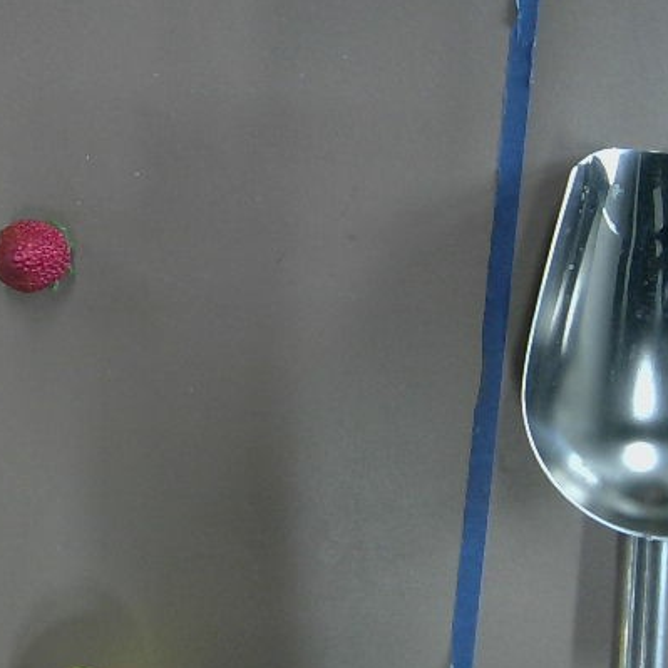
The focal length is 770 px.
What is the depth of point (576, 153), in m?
0.318
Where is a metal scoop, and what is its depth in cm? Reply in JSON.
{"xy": [655, 342], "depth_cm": 30.1}
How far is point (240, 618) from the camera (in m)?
0.344
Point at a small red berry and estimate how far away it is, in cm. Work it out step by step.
Pixel: (32, 256)
Edge pixels: (32, 220), (32, 293)
Size in the image = 293 − 220 = 73 px
Real size ≈ 3.1 cm
Distance from the camera = focal length × real size ÷ size in the image = 770 × 3.1 ÷ 73 = 32.7 cm
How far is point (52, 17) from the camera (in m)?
0.338
